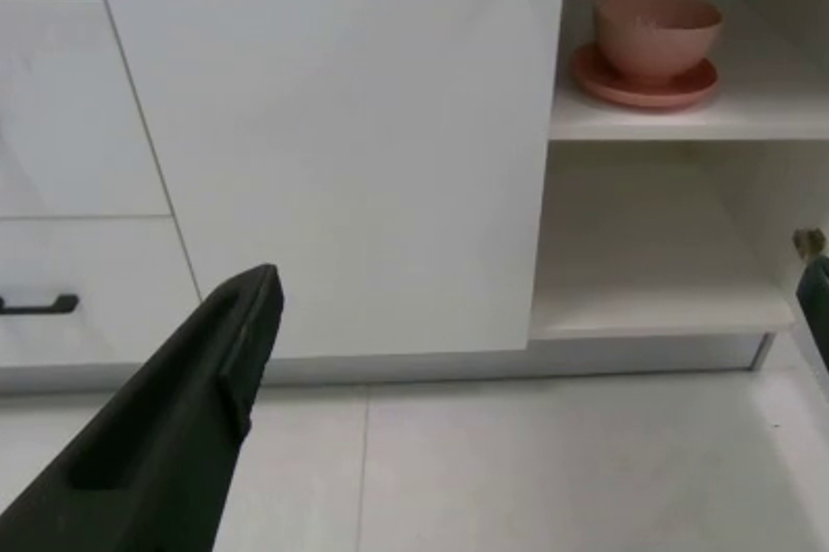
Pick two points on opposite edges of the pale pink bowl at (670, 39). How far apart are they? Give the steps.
True size: about 12.1 cm
Endpoints: (596, 34), (711, 42)
Size in pixels = sqrt((711 - 596)^2 + (42 - 34)^2) = 115 px
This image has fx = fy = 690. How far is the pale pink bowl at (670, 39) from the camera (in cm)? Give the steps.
Distance from the camera = focal length * true size / size in pixels = 690 * 12.1 / 115 = 72.6 cm
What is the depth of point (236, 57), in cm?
60.3
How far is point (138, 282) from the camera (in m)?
0.750
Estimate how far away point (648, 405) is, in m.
0.933
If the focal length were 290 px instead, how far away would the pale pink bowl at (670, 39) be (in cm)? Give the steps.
Distance from the camera = focal length * true size / size in pixels = 290 * 12.1 / 115 = 30.5 cm
